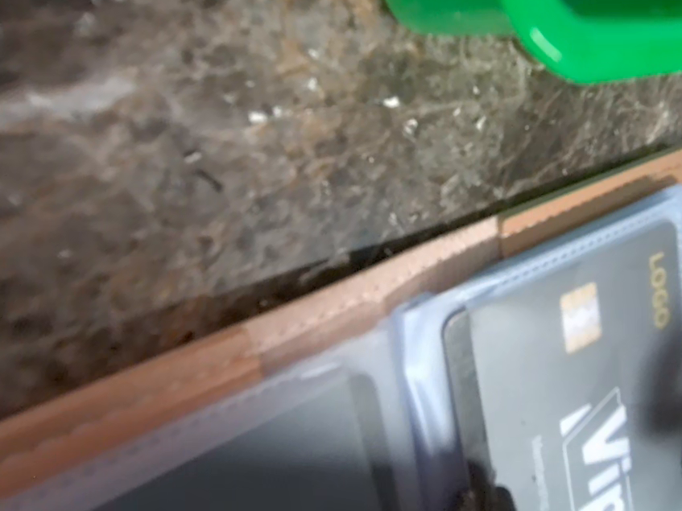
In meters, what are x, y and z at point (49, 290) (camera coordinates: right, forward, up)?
(-0.032, 0.074, -0.003)

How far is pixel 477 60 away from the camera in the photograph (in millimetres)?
87

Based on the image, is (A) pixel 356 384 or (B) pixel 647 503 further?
(B) pixel 647 503

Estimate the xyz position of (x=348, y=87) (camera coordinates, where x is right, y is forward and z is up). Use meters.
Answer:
(0.002, 0.081, 0.023)

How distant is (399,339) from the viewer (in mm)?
83

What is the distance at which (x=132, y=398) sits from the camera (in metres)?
0.075

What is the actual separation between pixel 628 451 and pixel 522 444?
1.11 inches

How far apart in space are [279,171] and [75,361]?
3.2cm

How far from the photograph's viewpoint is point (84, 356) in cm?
7.6

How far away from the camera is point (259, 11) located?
7.5 cm

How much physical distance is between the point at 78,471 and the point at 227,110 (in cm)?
4.3

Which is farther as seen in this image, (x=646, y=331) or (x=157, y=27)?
(x=646, y=331)

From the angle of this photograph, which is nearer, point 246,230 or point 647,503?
point 246,230

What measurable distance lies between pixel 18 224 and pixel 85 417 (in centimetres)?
2.2

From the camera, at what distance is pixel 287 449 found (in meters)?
0.079

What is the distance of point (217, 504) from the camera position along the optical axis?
3.02 inches

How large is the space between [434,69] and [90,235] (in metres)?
0.051

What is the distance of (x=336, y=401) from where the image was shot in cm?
8.1

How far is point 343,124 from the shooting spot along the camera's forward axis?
0.082 m

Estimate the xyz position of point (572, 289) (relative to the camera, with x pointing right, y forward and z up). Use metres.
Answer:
(0.042, 0.091, -0.006)
